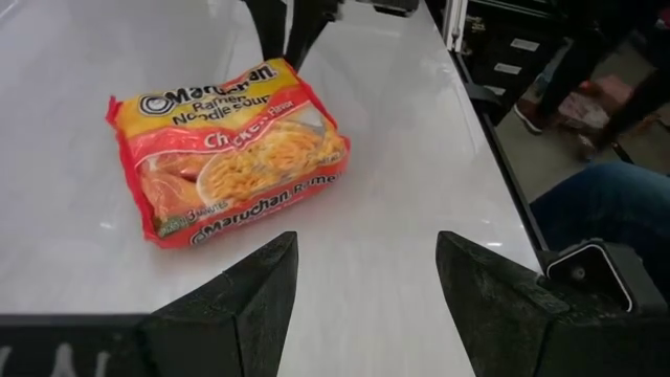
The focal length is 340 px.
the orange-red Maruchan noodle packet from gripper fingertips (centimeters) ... 12.2
